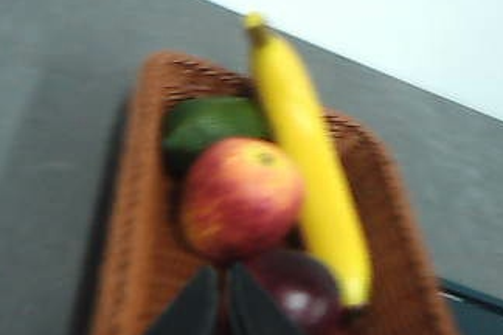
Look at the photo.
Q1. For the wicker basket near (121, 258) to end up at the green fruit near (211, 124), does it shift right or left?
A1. right

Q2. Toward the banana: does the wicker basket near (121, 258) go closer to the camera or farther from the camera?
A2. farther

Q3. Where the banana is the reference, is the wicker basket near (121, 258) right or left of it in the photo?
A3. left

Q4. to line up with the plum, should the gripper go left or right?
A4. right

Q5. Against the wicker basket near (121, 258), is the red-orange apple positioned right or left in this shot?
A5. right

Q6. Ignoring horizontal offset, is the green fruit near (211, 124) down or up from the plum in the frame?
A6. up

